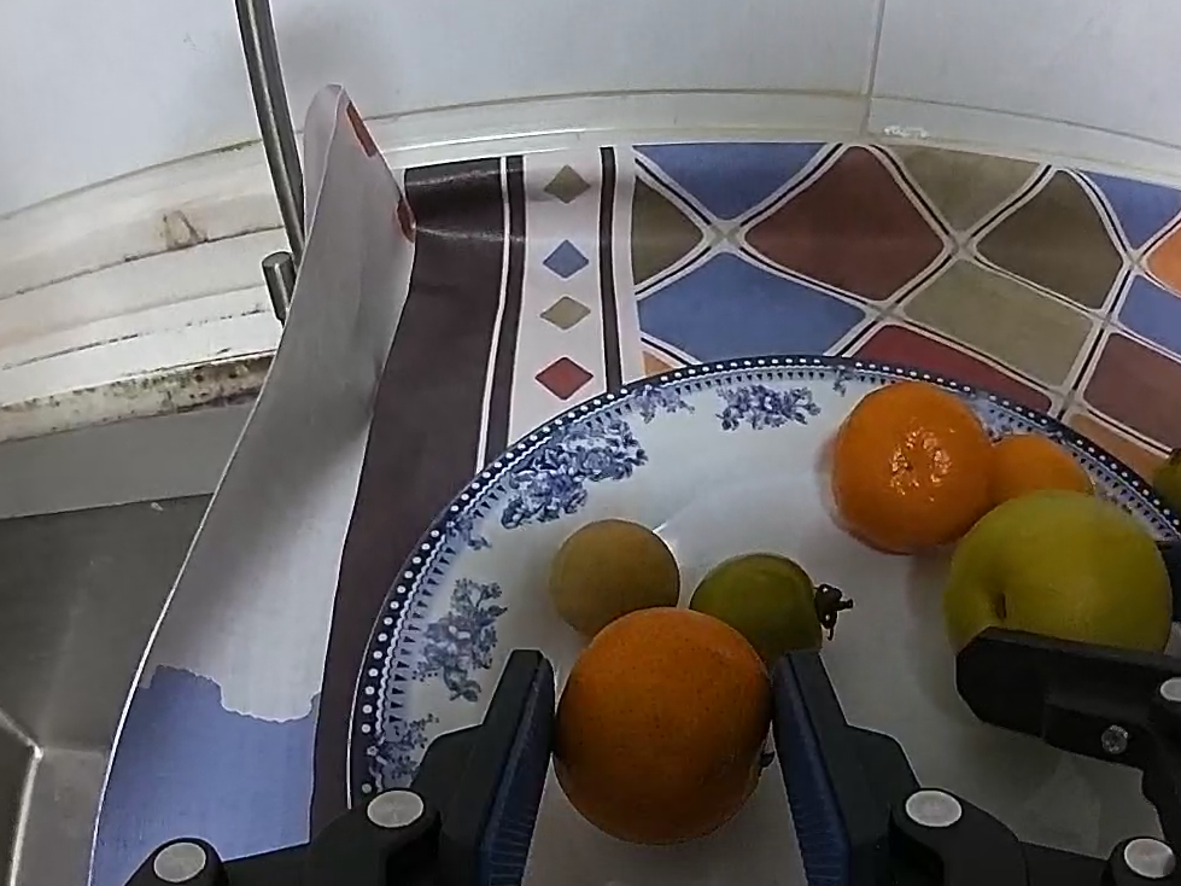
Seen from in front of a backlit sign showing this photo, does the big green fruit at column 1056, row 564 appear to the right or left of the orange at column 667, row 699? -> Right.
Say the big green fruit at column 1056, row 564 is blown rightward. Does it drift toward the middle or the edge of the image? -> The edge.
